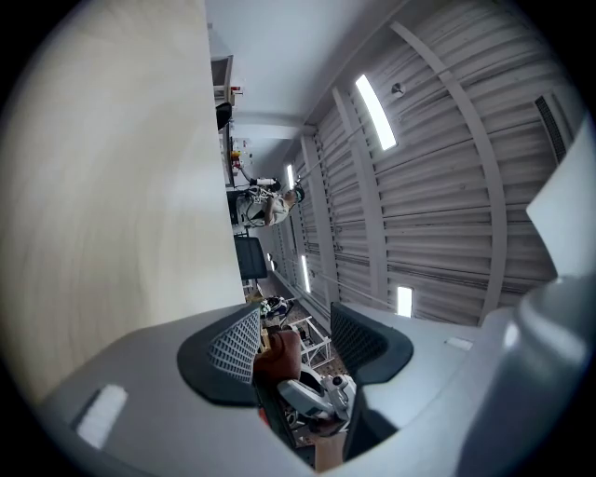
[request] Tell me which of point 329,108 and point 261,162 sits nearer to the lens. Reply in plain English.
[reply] Between point 329,108 and point 261,162, the one more in the foreground is point 329,108.
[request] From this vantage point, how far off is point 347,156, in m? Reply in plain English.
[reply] Point 347,156 appears at a camera distance of 2.65 m.
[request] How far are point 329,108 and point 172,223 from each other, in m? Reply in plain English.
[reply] Point 329,108 and point 172,223 are 4.19 m apart.
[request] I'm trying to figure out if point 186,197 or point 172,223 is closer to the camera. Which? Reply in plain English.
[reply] Checking point 186,197 against point 172,223, the one with less depth is point 172,223.
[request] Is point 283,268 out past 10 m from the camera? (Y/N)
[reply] N
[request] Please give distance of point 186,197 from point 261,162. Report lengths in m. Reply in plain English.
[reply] Point 186,197 and point 261,162 sit about 5.12 m from each other.
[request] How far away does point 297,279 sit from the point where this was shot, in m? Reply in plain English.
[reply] Seen from the camera, point 297,279 lies at a depth of 4.80 m.
